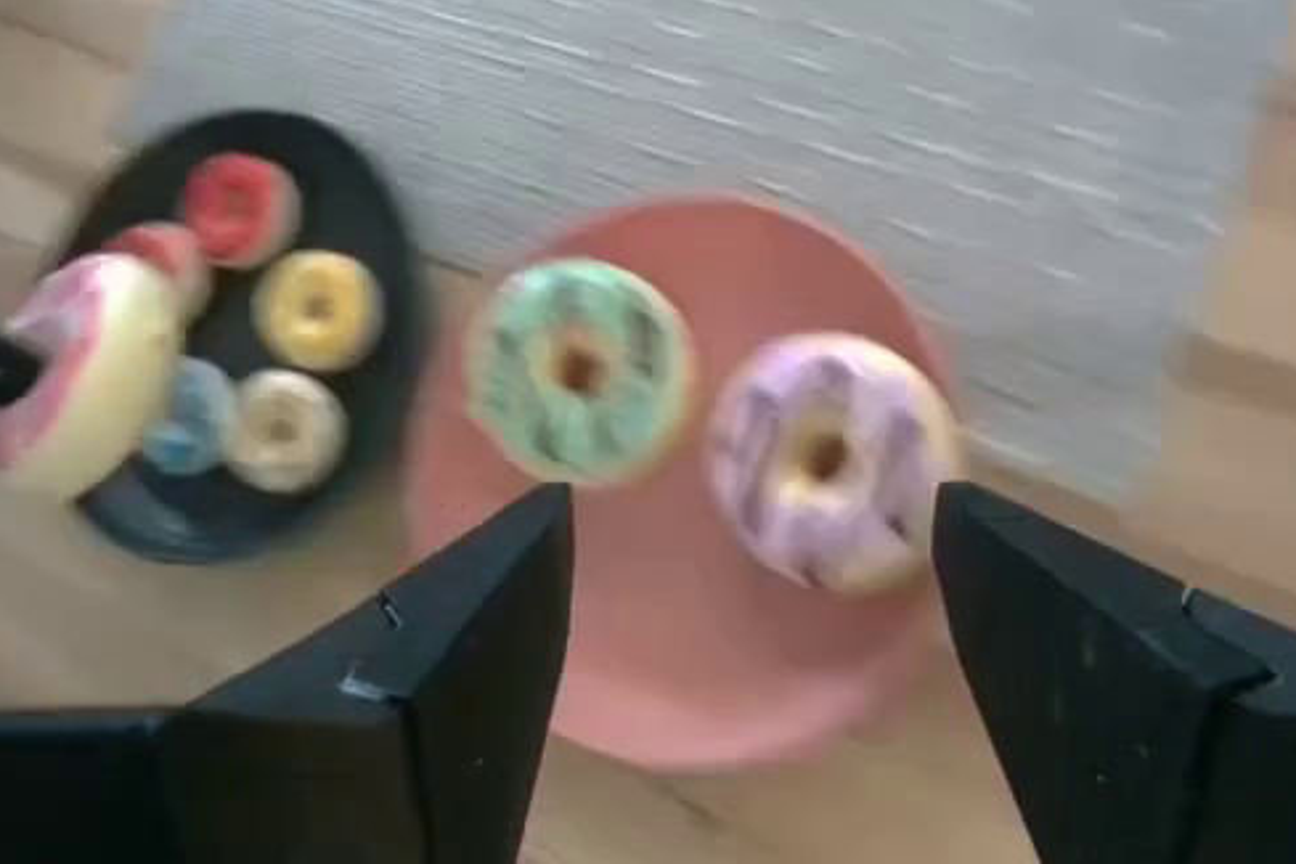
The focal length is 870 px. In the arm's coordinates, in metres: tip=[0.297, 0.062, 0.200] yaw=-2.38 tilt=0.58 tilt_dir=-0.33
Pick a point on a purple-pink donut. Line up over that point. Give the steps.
Purple-pink donut: pixel (825, 457)
Going straight down, the gripper lands at: (879, 524)
Offset right in the image ≈ -0.018 m
Offset up in the image ≈ 0.021 m
Image right, in the arm's axes = (cos(yaw), sin(yaw)) = (cos(-2.38), sin(-2.38)) = (-0.724, -0.690)
Image up, in the arm's axes = (-sin(yaw), cos(yaw)) = (0.690, -0.724)
Move = offset right × image right + offset up × image up = -0.018 × (-0.724, -0.690) + 0.021 × (0.690, -0.724) = (0.028, -0.003) m
Target = tip + move = (0.297, 0.062) + (0.028, -0.003) = (0.325, 0.059) m
Length of the move = √(0.028² + (-0.003)²) = 0.028 m
Lined up already (within 0.02 m)? 0.028 ≥ 0.02, so no
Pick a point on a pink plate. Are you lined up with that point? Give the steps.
Pink plate: pixel (645, 626)
Going straight down, the gripper lands at: (879, 524)
Offset right in the image ≈ -0.089 m
Offset up in the image ≈ -0.038 m
Image right, in the arm's axes = (cos(yaw), sin(yaw)) = (cos(-2.38), sin(-2.38)) = (-0.724, -0.690)
Image up, in the arm's axes = (-sin(yaw), cos(yaw)) = (0.690, -0.724)
Move = offset right × image right + offset up × image up = -0.089 × (-0.724, -0.690) + (-0.038) × (0.690, -0.724) = (0.038, 0.089) m
Target = tip + move = (0.297, 0.062) + (0.038, 0.089) = (0.335, 0.151) m
Length of the move = √(0.038² + 0.089²) = 0.097 m
Lined up (within 0.02 m)? 0.097 ≥ 0.02, so no
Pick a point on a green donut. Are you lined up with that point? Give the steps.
Green donut: pixel (581, 369)
Going straight down, the gripper lands at: (879, 524)
Offset right in the image ≈ -0.105 m
Offset up in the image ≈ 0.055 m
Image right, in the arm's axes = (cos(yaw), sin(yaw)) = (cos(-2.38), sin(-2.38)) = (-0.724, -0.690)
Image up, in the arm's axes = (-sin(yaw), cos(yaw)) = (0.690, -0.724)
Move = offset right × image right + offset up × image up = -0.105 × (-0.724, -0.690) + 0.055 × (0.690, -0.724) = (0.114, 0.033) m
Target = tip + move = (0.297, 0.062) + (0.114, 0.033) = (0.411, 0.095) m
Length of the move = √(0.114² + 0.033²) = 0.119 m
Lined up (within 0.02 m)? 0.119 ≥ 0.02, so no
